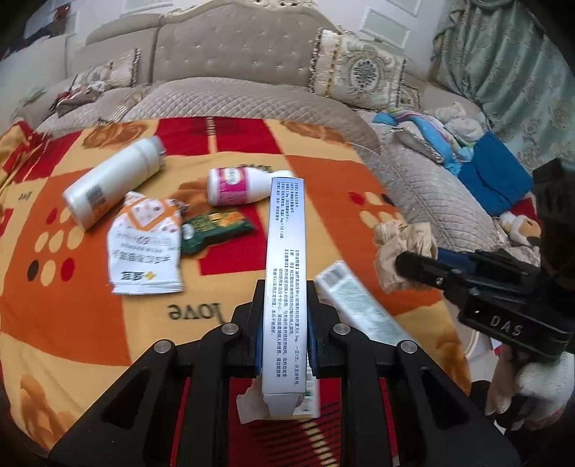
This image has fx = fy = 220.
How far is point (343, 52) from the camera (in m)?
1.01
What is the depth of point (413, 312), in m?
0.24
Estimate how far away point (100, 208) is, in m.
0.21
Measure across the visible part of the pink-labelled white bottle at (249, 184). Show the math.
True span: about 4.5 cm
Endpoints: (249, 167), (251, 202)
Span in pixels = sqrt((251 - 249)^2 + (202 - 167)^2) = 35 px
